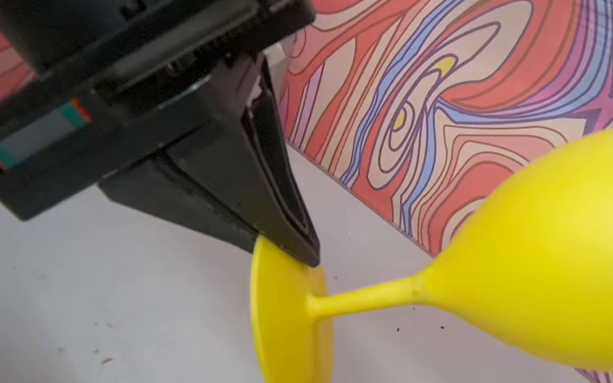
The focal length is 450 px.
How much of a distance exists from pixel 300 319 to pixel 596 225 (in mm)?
105

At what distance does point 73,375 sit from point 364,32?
1.839 ft

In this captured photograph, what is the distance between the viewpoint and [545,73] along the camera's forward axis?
1.705 feet

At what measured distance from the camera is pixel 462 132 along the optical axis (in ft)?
2.00

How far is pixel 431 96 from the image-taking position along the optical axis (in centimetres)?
63.7

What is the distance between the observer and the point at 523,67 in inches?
21.13

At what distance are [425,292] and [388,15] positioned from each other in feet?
1.94

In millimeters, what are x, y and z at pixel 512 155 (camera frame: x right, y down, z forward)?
(279, -45, 563)

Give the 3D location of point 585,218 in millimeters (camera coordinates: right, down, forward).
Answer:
(81, 8, 117)

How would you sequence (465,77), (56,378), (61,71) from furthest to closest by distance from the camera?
1. (465,77)
2. (56,378)
3. (61,71)

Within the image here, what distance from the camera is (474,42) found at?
0.58 metres

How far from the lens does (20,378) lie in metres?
0.37

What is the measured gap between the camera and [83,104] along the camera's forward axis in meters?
0.12

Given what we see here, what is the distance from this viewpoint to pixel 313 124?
0.81 meters

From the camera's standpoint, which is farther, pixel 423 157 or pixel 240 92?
pixel 423 157

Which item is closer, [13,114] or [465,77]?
[13,114]

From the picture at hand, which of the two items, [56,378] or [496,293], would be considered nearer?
[496,293]

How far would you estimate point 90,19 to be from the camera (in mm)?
118

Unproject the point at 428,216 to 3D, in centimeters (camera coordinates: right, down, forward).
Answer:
(19.2, 3.7, 66.8)

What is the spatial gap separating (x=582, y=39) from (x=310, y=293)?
49.7 centimetres

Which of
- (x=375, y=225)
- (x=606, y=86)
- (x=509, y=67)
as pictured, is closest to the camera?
(x=606, y=86)

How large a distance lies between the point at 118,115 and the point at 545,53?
54.3cm

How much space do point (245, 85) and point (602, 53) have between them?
0.51 metres
